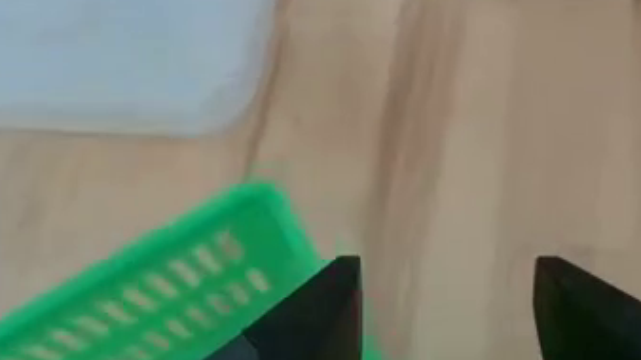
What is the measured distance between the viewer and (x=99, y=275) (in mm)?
177

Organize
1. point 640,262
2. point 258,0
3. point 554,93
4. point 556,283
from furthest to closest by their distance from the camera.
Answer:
point 258,0, point 554,93, point 640,262, point 556,283

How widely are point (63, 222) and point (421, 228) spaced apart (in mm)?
131

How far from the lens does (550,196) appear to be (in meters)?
0.208

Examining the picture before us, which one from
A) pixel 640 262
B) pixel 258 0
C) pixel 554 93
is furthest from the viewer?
pixel 258 0

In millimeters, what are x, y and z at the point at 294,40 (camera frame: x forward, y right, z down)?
(254, -10, -57)

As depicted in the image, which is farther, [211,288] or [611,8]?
[611,8]

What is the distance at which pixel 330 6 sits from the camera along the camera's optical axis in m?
0.258

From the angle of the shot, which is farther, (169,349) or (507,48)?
(507,48)

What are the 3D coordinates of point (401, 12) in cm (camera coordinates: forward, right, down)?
(25.1, 3.4, -6.9)

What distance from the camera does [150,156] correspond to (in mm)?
242

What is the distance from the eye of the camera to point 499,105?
8.89 inches

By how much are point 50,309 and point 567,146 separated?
173 millimetres

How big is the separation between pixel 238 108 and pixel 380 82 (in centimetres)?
5.6

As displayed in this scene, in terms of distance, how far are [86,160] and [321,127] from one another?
9.1 cm

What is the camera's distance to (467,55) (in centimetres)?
23.7

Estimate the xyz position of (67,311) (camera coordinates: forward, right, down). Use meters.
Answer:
(0.176, -0.069, 0.036)

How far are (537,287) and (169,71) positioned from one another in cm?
19.6

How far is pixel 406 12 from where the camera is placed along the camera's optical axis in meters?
0.251

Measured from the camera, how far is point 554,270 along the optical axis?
0.095 metres

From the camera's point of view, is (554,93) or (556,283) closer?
(556,283)

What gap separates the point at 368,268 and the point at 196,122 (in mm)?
90

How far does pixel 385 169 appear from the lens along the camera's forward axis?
22.3cm
